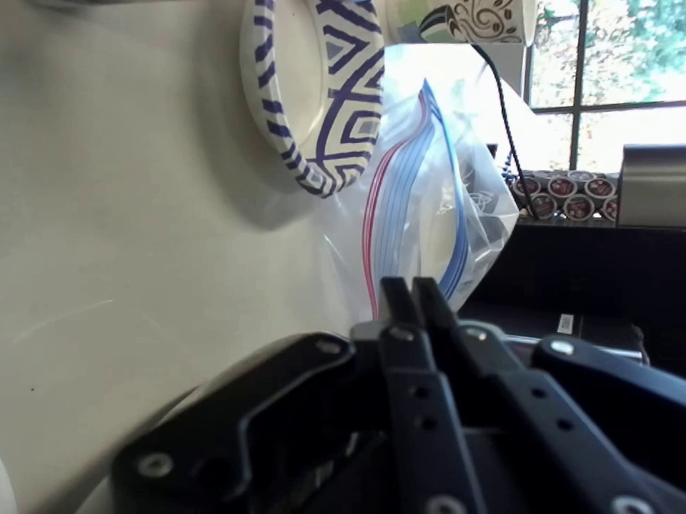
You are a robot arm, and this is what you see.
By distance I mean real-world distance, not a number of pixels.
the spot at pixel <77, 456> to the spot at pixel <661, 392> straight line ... 198 millimetres
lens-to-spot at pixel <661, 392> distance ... 108 millimetres
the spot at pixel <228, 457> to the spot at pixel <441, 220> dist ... 292 millimetres
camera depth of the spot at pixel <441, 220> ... 360 millimetres
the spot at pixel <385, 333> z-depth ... 129 millimetres
